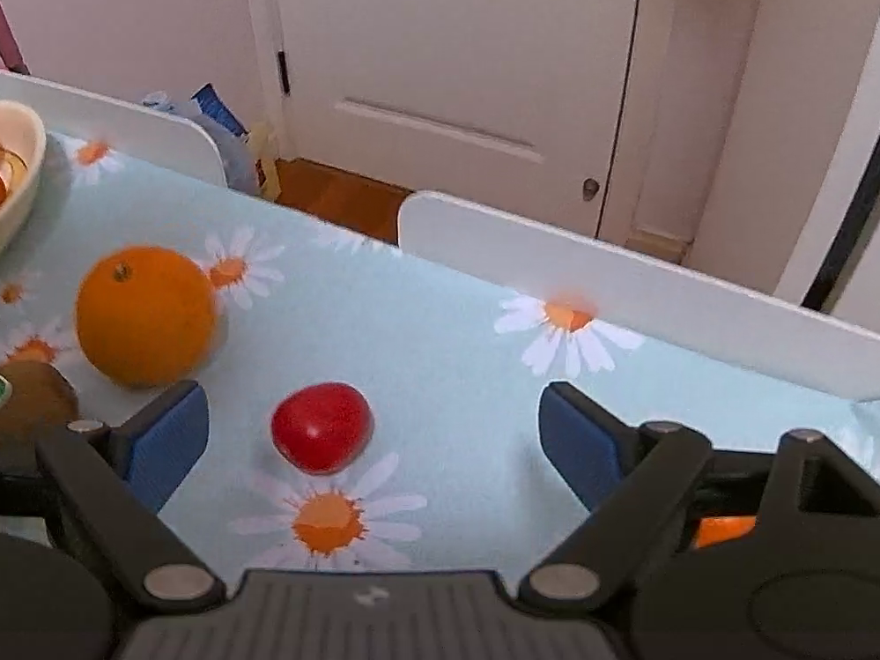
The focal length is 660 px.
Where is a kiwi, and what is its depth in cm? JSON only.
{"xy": [19, 396], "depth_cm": 21.0}
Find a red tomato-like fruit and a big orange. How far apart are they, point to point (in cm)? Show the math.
Red tomato-like fruit: at (323, 424), depth ≈ 21.4 cm
Big orange: at (147, 316), depth ≈ 23.4 cm
Difference in the image plane ≈ 7.5 cm
Depth difference = 23.4 - 21.4 = 2.0 cm
Total distance = √(difference in the image plane² + depth difference²) = √(7.5² + 2.0²) = 7.8 cm
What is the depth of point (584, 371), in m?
0.246
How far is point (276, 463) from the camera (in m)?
0.228
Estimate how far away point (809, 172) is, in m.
0.283
